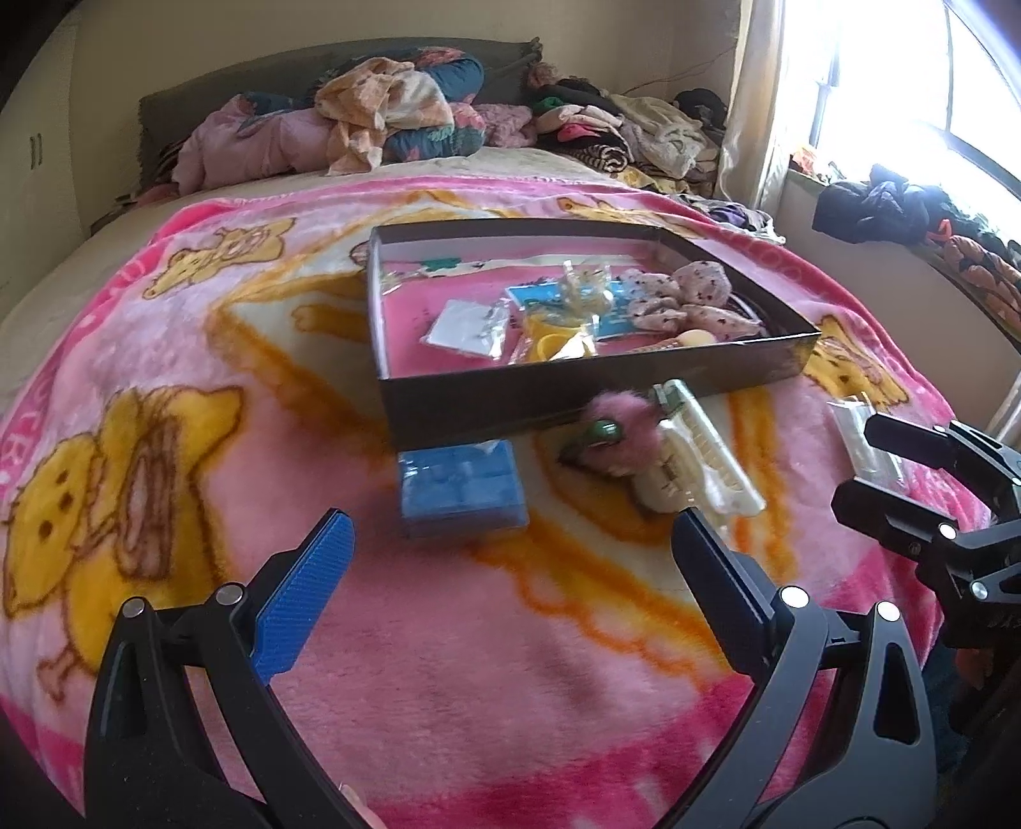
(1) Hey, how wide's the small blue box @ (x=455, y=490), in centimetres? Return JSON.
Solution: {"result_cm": 4.0}
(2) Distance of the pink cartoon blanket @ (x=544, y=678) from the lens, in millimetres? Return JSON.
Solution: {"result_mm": 106}
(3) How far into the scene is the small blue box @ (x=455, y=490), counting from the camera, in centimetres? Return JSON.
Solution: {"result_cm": 12.7}
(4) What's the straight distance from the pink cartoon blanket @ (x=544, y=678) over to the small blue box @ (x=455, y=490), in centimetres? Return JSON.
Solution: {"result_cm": 7.1}
